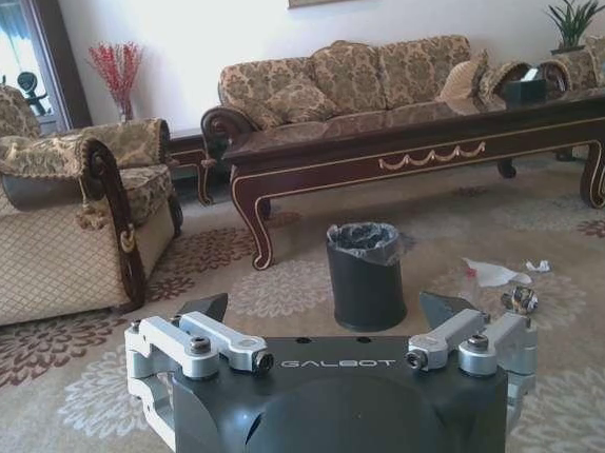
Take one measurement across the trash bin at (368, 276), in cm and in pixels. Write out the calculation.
Actual size ≈ 20.4 cm
Opposite edges: (331, 279), (400, 275)
Apparent size = sqrt((400 - 331)^2 + (279 - 275)^2) = 69 px
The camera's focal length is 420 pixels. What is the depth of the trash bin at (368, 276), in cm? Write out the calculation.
Depth = focal length * actual size / apparent size = 420 * 20.4 / 69 = 124.2 cm
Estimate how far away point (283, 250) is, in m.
1.96
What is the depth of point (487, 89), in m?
2.87
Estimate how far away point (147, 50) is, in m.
3.40
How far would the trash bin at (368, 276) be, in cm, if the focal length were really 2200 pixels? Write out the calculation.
Depth = focal length * actual size / apparent size = 2200 * 20.4 / 69 = 650.4 cm
